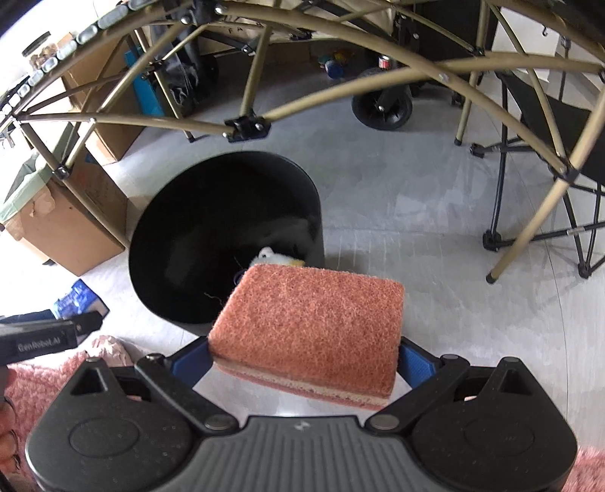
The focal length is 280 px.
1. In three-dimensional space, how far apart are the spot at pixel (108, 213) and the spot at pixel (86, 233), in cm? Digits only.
9.0
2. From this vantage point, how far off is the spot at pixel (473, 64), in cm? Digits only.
16.3
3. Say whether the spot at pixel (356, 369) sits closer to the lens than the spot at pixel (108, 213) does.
Yes.
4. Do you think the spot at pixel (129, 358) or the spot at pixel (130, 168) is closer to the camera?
spot at pixel (129, 358)
